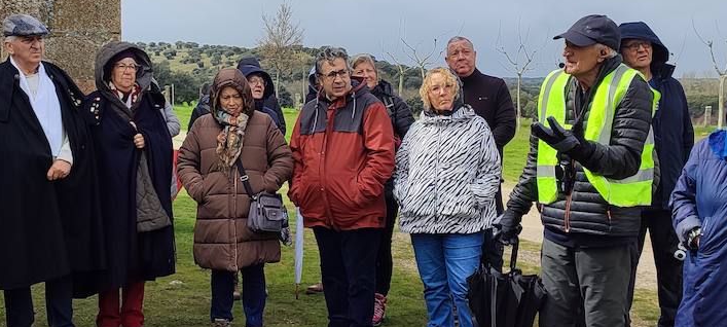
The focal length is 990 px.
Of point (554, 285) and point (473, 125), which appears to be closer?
point (554, 285)

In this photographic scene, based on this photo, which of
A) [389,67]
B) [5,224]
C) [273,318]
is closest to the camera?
[5,224]

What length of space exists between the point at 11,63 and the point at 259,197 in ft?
5.36

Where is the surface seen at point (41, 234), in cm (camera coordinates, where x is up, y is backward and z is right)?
(-40, -546, -181)

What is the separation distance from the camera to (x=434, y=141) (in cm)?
571

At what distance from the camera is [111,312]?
610cm

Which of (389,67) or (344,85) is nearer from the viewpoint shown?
(344,85)

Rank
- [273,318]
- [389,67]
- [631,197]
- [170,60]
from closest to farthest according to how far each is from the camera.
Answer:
1. [631,197]
2. [273,318]
3. [389,67]
4. [170,60]

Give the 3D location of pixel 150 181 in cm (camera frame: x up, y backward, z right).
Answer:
(-11, -597, -130)

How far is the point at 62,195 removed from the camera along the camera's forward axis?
5680 millimetres

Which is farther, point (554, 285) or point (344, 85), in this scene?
point (344, 85)

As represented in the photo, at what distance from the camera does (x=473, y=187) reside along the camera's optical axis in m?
5.62

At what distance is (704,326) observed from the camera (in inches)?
191

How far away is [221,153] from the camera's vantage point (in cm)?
592

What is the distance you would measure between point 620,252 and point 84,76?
21.5 ft

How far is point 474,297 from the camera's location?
191 inches

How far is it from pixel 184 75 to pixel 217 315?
50.9 meters

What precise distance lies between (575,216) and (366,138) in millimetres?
1689

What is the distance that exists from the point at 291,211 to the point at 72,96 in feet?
24.2

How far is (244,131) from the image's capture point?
5.99 m

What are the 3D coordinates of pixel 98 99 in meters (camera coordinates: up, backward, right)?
(0.39, -5.86, -1.60)

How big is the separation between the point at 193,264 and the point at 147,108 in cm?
289

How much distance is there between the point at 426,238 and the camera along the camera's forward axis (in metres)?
5.76
